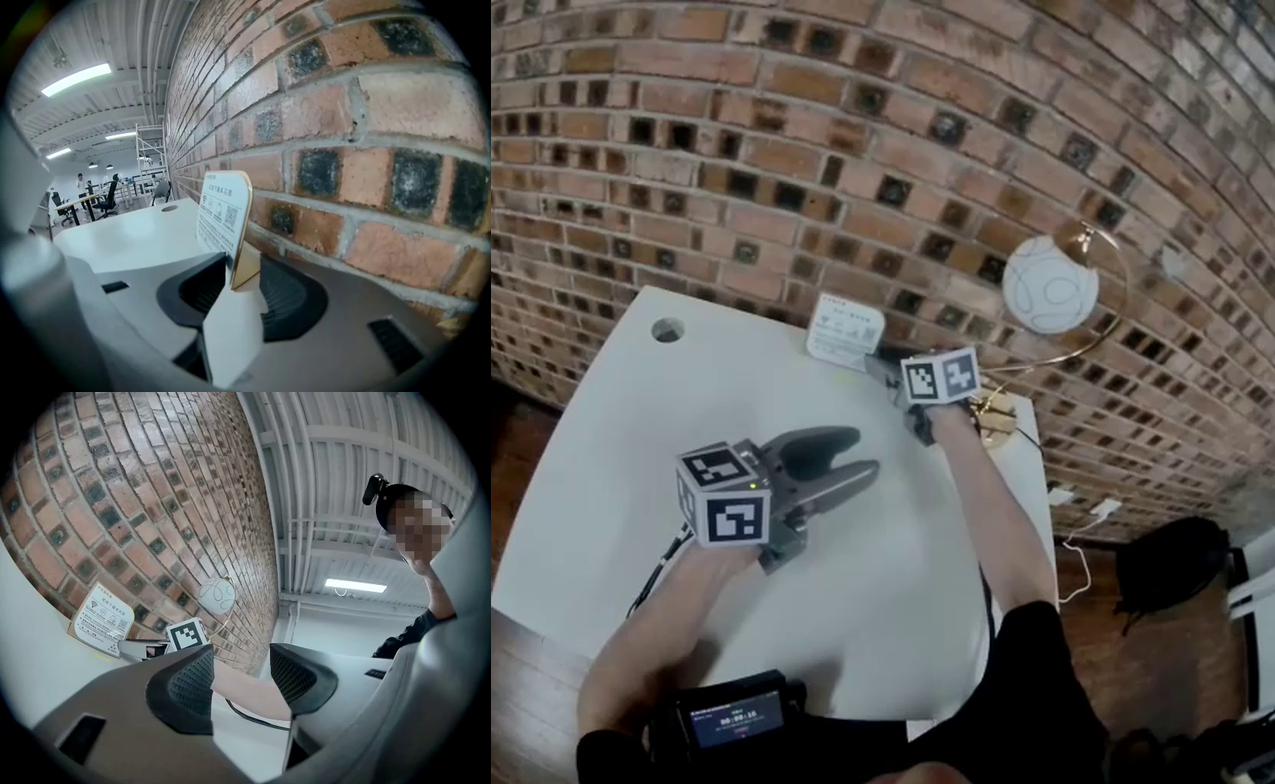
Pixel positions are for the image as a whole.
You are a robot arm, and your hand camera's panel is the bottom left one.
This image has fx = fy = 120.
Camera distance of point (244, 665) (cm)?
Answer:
Somewhere near 119.0cm.
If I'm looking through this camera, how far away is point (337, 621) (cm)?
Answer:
Around 251.4cm.
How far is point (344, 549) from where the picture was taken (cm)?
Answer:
Estimated at 151.3cm.
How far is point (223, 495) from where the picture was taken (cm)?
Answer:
Roughly 50.2cm.
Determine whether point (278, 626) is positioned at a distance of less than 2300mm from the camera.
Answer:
no
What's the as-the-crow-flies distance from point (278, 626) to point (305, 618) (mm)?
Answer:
Somewhere around 765mm.
